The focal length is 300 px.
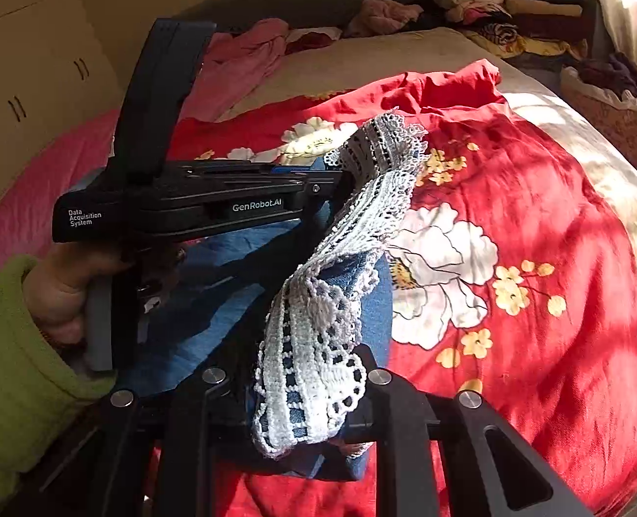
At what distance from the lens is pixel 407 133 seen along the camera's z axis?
0.536ft

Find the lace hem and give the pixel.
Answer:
(323,343)

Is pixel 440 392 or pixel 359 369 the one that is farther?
pixel 440 392

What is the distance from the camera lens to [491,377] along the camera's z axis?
16.3cm

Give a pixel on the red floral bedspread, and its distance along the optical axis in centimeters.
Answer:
[545, 235], 21.5 centimeters

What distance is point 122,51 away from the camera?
183.4 centimetres

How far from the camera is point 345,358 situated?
0.09 m

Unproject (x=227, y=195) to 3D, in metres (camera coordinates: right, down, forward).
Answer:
(-0.037, -0.026, 0.117)

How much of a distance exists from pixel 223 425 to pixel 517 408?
17.4 centimetres

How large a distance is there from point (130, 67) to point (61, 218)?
305.5cm

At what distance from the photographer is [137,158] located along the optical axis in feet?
0.34

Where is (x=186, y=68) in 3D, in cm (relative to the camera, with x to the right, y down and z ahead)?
(-5.4, -7.9, 9.9)

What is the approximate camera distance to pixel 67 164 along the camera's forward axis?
495 millimetres

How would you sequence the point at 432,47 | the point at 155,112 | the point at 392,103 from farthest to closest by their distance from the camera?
1. the point at 432,47
2. the point at 392,103
3. the point at 155,112

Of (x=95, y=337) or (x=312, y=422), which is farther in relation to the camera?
(x=95, y=337)

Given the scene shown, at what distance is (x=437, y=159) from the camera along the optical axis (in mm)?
346

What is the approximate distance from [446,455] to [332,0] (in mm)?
2099

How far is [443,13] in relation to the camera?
118.2 cm

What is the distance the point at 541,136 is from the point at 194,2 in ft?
8.05
